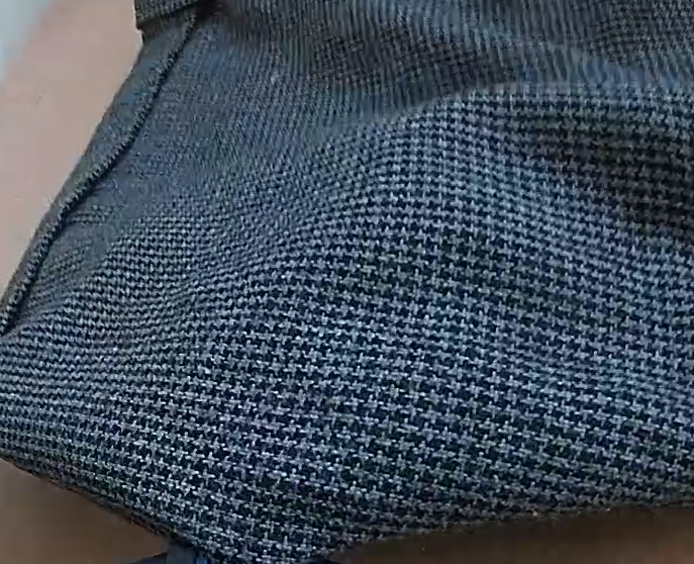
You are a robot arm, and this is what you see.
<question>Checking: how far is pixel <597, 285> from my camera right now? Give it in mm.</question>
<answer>about 109 mm</answer>
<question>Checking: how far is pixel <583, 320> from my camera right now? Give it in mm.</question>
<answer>about 106 mm</answer>
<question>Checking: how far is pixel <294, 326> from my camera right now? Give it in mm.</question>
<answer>about 109 mm</answer>
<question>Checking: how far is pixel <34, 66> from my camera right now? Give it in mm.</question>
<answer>about 371 mm</answer>
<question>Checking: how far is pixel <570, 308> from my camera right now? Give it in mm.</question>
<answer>about 107 mm</answer>
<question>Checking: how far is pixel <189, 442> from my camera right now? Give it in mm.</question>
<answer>about 101 mm</answer>
